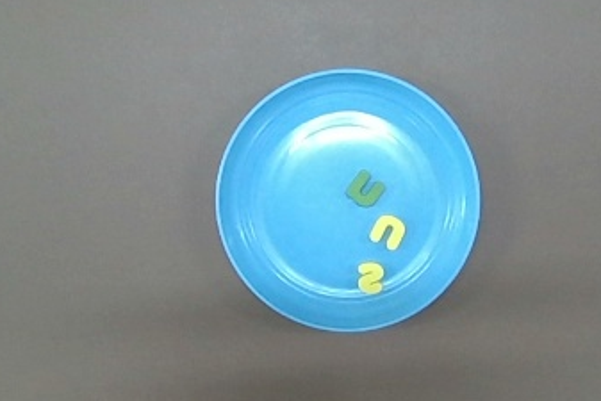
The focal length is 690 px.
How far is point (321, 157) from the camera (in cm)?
53.5
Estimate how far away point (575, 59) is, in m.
0.531
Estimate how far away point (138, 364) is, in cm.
55.7
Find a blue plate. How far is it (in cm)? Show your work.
Pixel: (348, 189)
Opposite edges: (216, 200), (478, 200)
Apparent span = 478 - 216 = 262 px
Real span ≈ 19.6 cm
Depth = focal length · real span / apparent span = 690 · 19.6 / 262 = 51.6 cm
